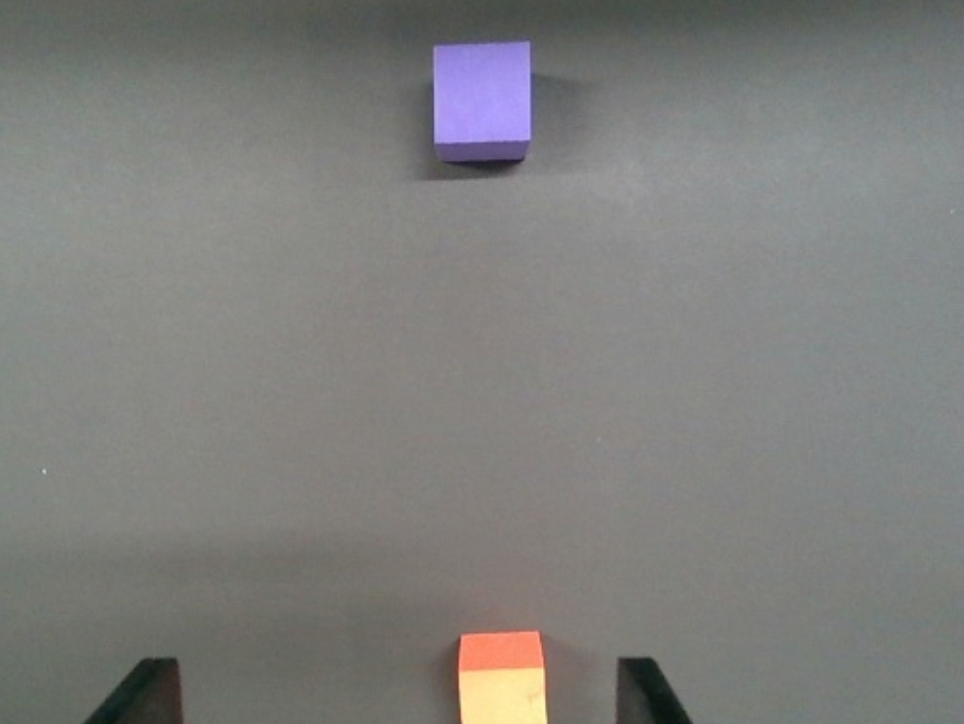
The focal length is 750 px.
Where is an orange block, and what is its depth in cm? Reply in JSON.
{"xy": [504, 690], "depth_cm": 52.9}
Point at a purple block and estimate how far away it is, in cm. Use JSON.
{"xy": [482, 98], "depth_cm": 47.0}
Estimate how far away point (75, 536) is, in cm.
59.1
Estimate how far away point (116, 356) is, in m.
0.568
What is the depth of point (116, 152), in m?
0.547
